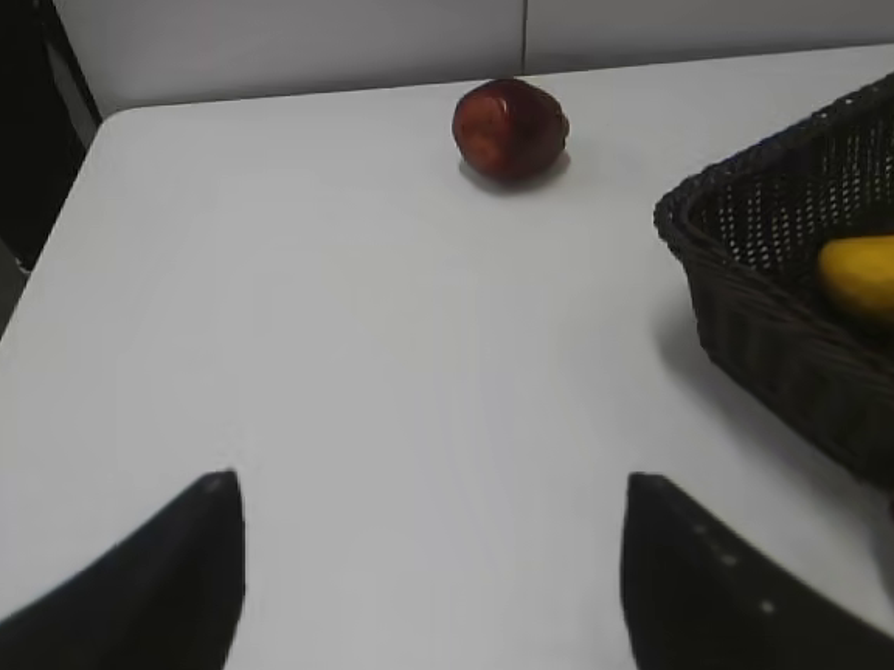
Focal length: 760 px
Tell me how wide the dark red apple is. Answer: 3 in
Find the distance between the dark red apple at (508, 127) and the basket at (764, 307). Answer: 10 in
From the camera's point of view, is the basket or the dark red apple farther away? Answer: The dark red apple
